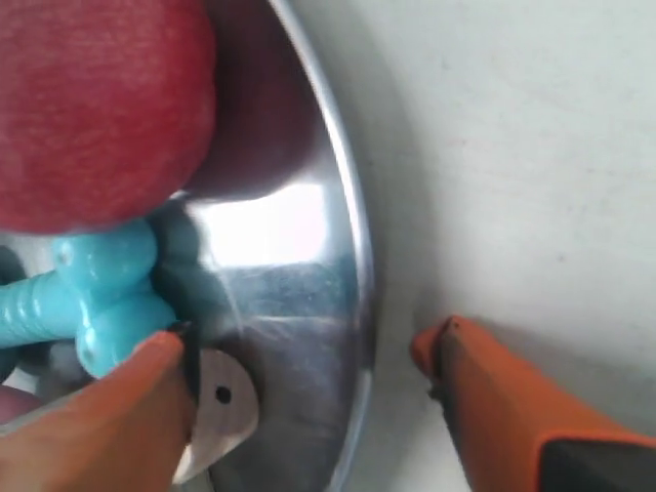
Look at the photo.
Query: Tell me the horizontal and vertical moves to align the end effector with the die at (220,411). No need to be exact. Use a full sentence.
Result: The planar move that aligns the end effector with the die at (220,411) is 0.03m to the left and 0.02m down.
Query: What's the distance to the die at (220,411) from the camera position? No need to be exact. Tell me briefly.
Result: The camera is separated from the die at (220,411) by 0.13m.
